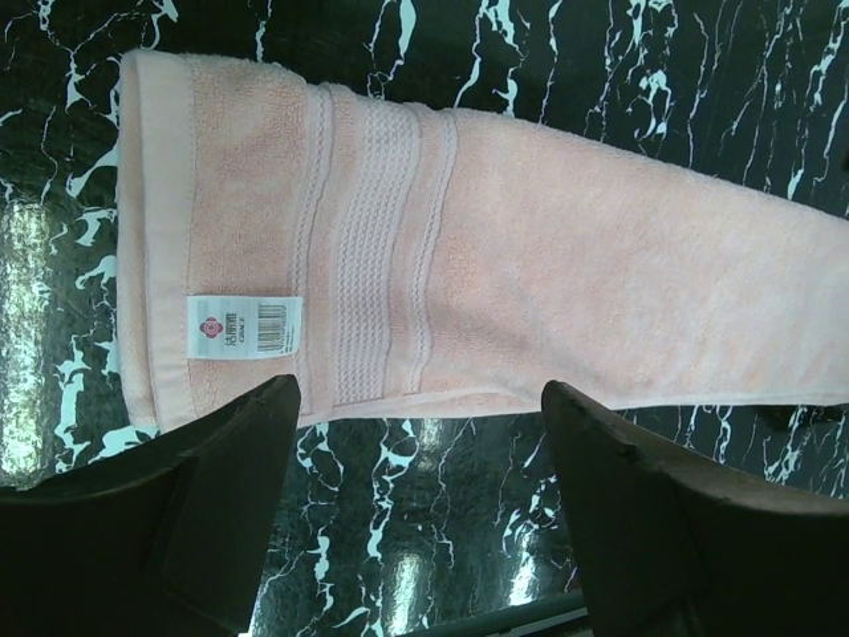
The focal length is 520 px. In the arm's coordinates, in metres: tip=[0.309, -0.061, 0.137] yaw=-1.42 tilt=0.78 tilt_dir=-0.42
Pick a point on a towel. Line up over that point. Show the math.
Towel: pixel (472, 258)
Where the gripper would land: (308, 314)
Error right in the picture ≈ 0.090 m
Error up in the picture ≈ 0.024 m
Picture right, in the arm's axes = (cos(yaw), sin(yaw)) = (cos(-1.42), sin(-1.42)) = (0.150, -0.989)
Picture up, in the arm's axes = (-sin(yaw), cos(yaw)) = (0.989, 0.150)
Move = error right · picture right + error up · picture up = 0.090 · (0.150, -0.989) + 0.024 · (0.989, 0.150) = (0.037, -0.085) m
Target = tip + move = (0.309, -0.061) + (0.037, -0.085) = (0.346, -0.146) m
Length of the move = √(0.037² + (-0.085)²) = 0.093 m
Lined up to begin with (within 0.02 m)? 0.093 ≥ 0.02, so no
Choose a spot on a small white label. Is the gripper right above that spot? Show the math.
Small white label: pixel (231, 328)
Where the gripper would land: (308, 314)
Error right in the picture ≈ -0.035 m
Error up in the picture ≈ -0.004 m
Picture right, in the arm's axes = (cos(yaw), sin(yaw)) = (cos(-1.42), sin(-1.42)) = (0.150, -0.989)
Picture up, in the arm's axes = (-sin(yaw), cos(yaw)) = (0.989, 0.150)
Move = error right · picture right + error up · picture up = -0.035 · (0.150, -0.989) + (-0.004) · (0.989, 0.150) = (-0.009, 0.034) m
Target = tip + move = (0.309, -0.061) + (-0.009, 0.034) = (0.300, -0.027) m
Length of the move = √((-0.009)² + 0.034²) = 0.035 m
Lined up (within 0.02 m)? 0.035 ≥ 0.02, so no
